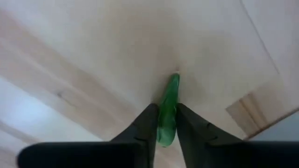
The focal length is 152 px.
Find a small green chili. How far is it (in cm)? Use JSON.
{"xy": [172, 88], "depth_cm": 9.8}
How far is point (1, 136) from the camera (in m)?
0.115
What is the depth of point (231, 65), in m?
0.098
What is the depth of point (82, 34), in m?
0.085
